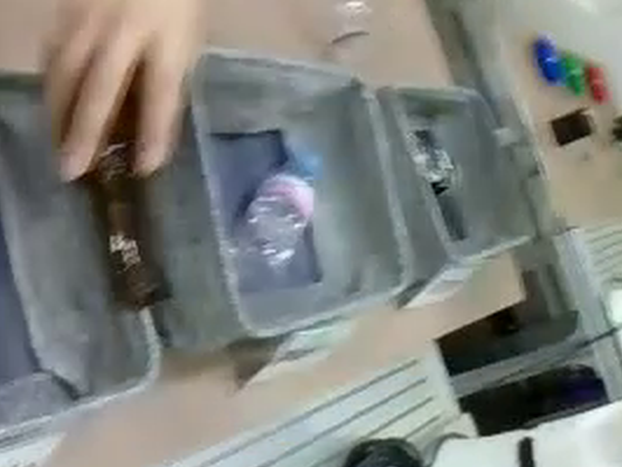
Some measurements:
1. Camera-to-spot at x=571, y=388 range? Tell me briefly.
Its depth is about 242.4 cm.
2. Distance from camera to the spot at x=609, y=68 minus distance to the spot at x=237, y=255: what is it? Tell me briefly.
244.5 cm farther.
3. The spot at x=466, y=194 or the spot at x=578, y=71: which one is farther away from the camera? Tell me briefly.
The spot at x=578, y=71, I'd say.
4. what is distance of the spot at x=66, y=78 to the camera
Tell me briefly.
Roughly 45.5 cm.
5. how far apart the spot at x=66, y=78 and the spot at x=426, y=234
Tell me briefly.
Roughly 55.0 cm in a straight line.
